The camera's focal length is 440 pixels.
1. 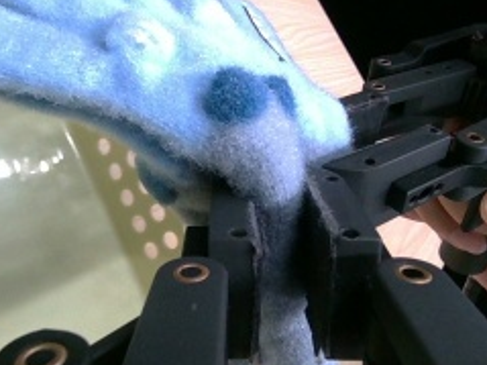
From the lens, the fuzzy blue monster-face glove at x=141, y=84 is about 8.4 cm away.
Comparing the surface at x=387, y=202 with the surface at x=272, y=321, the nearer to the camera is the surface at x=272, y=321.
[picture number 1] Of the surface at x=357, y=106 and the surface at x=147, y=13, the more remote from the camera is the surface at x=357, y=106.
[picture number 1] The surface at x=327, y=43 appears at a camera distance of 62.0 cm.
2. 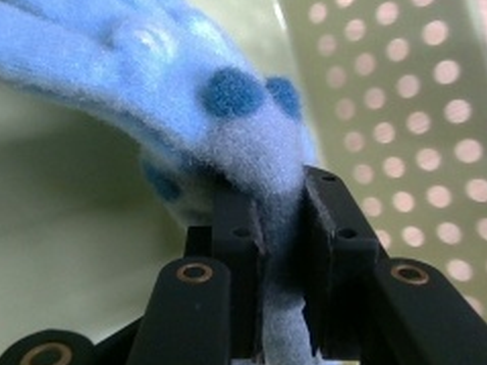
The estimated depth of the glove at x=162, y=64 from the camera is 8.4 cm.
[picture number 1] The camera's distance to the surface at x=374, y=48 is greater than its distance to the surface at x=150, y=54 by 68.9 cm.
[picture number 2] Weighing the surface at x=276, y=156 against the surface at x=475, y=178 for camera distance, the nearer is the surface at x=276, y=156.
